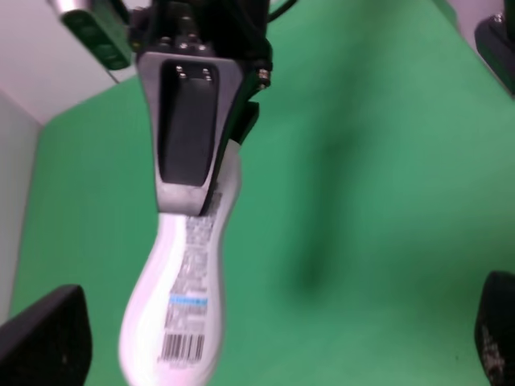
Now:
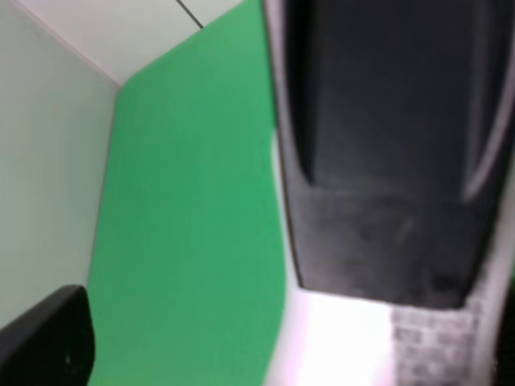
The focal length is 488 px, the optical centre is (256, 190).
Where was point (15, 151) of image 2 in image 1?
out of view
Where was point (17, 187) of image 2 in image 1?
out of view
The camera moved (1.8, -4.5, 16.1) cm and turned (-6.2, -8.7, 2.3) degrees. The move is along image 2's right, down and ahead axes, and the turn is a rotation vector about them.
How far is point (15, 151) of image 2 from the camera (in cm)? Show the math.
In image 1: out of view, so can't triangulate
Depth by eye: about 59.9 cm
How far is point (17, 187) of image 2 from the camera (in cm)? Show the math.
In image 1: out of view, so can't triangulate
Depth by eye: about 58.6 cm
